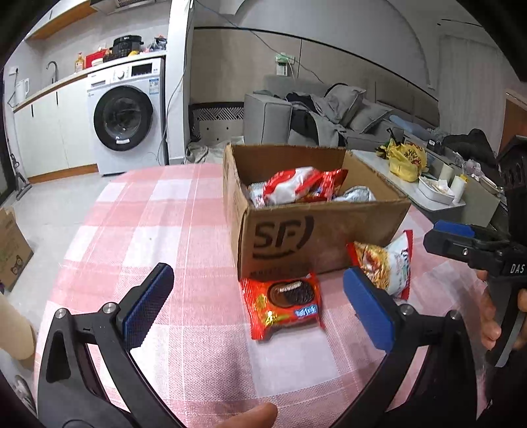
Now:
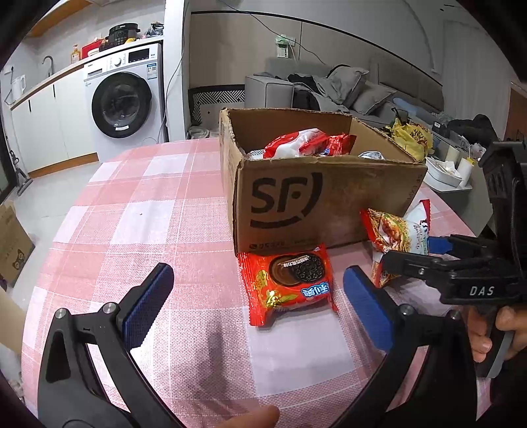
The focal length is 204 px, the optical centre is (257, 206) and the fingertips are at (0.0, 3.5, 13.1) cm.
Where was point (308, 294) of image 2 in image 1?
[300, 314]
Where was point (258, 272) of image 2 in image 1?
[258, 295]
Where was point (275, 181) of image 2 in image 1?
[274, 224]
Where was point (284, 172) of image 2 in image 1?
[282, 217]
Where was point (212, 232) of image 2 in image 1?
[217, 258]
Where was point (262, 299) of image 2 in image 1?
[262, 318]
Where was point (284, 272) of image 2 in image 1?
[280, 296]
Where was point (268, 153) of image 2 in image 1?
[268, 190]
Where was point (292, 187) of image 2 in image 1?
[289, 228]
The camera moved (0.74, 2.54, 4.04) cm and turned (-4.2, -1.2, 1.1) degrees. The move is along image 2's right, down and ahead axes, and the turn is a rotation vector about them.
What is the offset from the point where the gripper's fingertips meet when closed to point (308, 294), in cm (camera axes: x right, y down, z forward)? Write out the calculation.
Same point in image 1: (300, 314)
Lens distortion: too large to triangulate
Depth by eye ≈ 18.7 cm
Right of the camera ≈ 5.1 cm
Down from the camera ≈ 8.9 cm
From the fingertips = (right, down, depth) − fingertips = (5.1, 8.9, 18.7) − (0.0, 3.5, 13.1) = (5.1, 5.4, 5.6) cm
Between the fingers? no
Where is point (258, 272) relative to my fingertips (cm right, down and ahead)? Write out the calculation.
Same point in image 1: (258, 295)
Lens distortion: small
Corrected for the turn = (258, 295) rotated by (4.2, 1.2, -1.1) degrees = (264, 278)
Parallax in x = 264 − 258 = 6 px, too small to triangulate
Depth by eye ≈ 21.5 cm
Right of the camera = (x − centre x) × depth / focal length = (258 − 257) × 21.5 / 204 = 0.1 cm
Down from the camera = (y − centre y) × depth / focal length = (272 − 206) × 21.5 / 204 = 7.0 cm
From the fingertips = (right, down, depth) − fingertips = (0.1, 7.0, 21.5) − (0.0, 3.5, 13.1) = (0.1, 3.5, 8.4) cm
Between the fingers? no
